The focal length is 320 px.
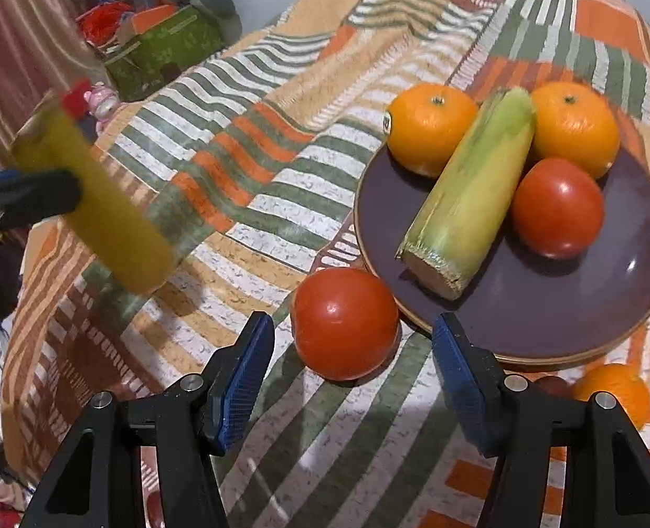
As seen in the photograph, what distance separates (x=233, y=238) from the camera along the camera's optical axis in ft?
0.671

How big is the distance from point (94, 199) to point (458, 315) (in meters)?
0.164

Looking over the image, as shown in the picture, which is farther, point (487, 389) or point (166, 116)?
point (166, 116)

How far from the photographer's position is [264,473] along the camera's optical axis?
10.4 cm

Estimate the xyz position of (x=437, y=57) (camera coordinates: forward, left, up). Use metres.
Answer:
(0.236, -0.099, 0.185)

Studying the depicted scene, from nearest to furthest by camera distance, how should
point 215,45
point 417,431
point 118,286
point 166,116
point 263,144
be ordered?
point 417,431 → point 118,286 → point 263,144 → point 166,116 → point 215,45

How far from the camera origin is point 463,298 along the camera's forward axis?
138mm

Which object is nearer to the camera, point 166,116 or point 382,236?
point 382,236

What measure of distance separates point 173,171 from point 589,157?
12.07 inches

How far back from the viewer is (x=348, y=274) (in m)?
0.125

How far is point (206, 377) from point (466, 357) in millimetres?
74

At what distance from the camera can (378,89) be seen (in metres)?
0.230

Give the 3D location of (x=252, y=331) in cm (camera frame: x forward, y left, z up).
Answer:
(10.3, 2.4, -2.2)

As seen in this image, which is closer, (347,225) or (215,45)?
(347,225)

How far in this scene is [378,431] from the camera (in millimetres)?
115

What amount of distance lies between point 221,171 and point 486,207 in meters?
0.181

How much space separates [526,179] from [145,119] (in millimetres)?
332

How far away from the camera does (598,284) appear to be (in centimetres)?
11.7

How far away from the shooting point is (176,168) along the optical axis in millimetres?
256

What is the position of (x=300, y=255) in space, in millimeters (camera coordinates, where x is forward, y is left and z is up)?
(176, 13, 4)

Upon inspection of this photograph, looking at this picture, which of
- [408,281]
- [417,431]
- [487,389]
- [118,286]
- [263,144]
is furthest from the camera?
[263,144]

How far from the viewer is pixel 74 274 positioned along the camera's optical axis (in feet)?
0.766

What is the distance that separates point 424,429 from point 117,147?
0.346 metres
